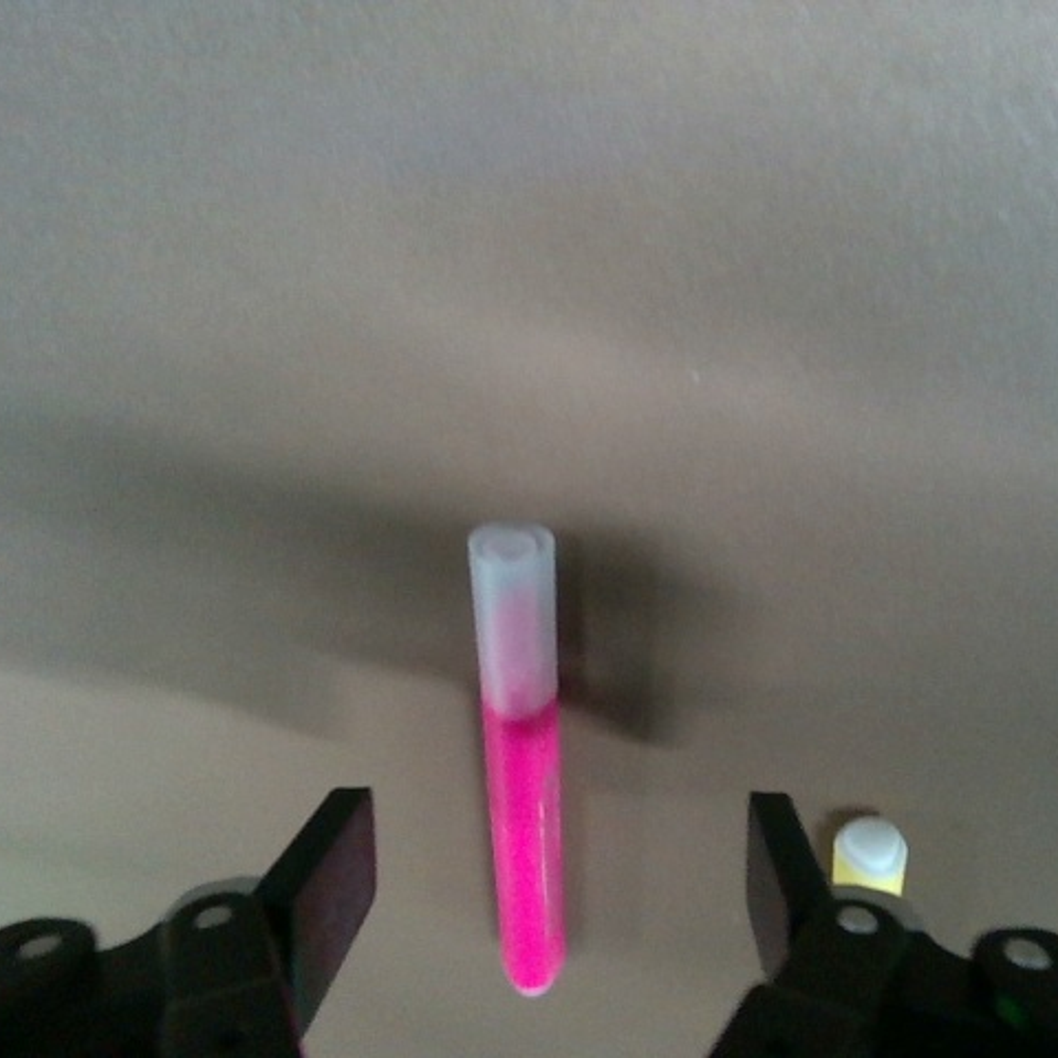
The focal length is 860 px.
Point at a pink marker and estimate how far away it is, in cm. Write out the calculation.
Location: (521, 763)
Endpoints: (484, 761), (561, 759)
Size in pixels = √((561 - 484)² + (761 - 759)²) = 77 px
Actual size ≈ 1.6 cm
Distance from the camera = focal length · actual size / size in pixels = 860 · 1.6 / 77 = 17.9 cm
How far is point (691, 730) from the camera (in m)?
0.18
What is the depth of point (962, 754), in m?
0.18
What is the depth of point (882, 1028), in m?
0.10
